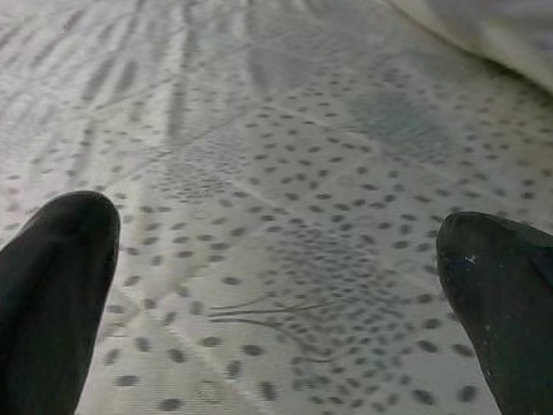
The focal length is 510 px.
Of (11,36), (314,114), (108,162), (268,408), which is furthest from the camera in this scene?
(11,36)

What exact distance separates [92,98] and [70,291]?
0.397m

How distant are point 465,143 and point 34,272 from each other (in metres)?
0.349

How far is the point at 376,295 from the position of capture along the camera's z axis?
25.3 cm

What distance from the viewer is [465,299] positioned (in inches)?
3.76

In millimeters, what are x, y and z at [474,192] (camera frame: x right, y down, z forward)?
(122, -10, 322)

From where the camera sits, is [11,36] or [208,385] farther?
[11,36]

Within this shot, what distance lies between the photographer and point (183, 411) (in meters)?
0.207

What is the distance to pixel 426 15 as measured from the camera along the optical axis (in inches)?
21.14

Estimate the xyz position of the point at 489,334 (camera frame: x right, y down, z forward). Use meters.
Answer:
(0.035, 0.021, 0.087)

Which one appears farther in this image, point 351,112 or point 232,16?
point 232,16

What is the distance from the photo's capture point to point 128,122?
1.305 ft

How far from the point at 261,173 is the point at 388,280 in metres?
0.117

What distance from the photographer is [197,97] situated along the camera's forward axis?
0.431 m

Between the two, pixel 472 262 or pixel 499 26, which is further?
pixel 499 26

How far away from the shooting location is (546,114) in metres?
0.399

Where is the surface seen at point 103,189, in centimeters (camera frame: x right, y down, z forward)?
(-11.3, -1.2, 32.7)

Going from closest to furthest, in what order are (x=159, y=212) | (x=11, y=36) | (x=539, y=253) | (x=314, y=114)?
(x=539, y=253) < (x=159, y=212) < (x=314, y=114) < (x=11, y=36)

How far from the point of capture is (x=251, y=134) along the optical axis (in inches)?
14.88

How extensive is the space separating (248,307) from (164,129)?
0.191m

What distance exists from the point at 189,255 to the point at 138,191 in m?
0.073

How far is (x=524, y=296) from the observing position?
78 millimetres

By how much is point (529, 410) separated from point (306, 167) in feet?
0.892
